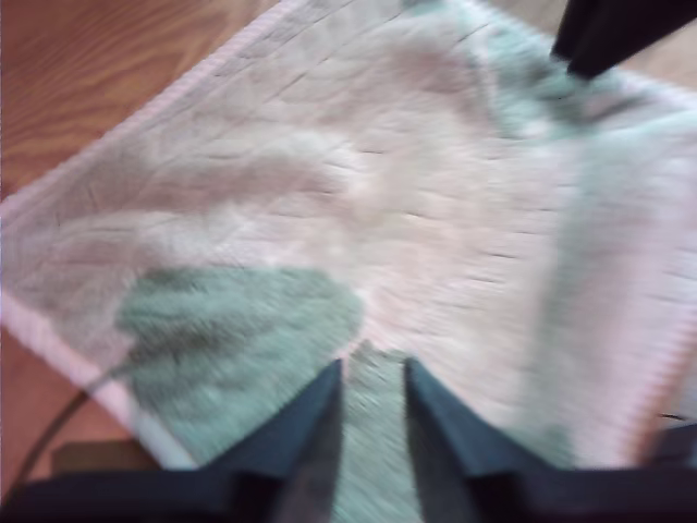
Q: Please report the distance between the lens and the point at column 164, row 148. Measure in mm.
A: Around 239 millimetres.
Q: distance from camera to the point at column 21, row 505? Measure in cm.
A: Around 5.5 centimetres.
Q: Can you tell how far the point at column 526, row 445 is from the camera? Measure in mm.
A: Around 205 millimetres.
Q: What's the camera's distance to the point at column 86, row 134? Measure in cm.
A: Around 23.7 centimetres.
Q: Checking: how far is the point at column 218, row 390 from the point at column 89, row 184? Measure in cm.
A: Around 11.4 centimetres.
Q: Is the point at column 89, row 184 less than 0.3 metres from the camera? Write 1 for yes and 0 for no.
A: 1
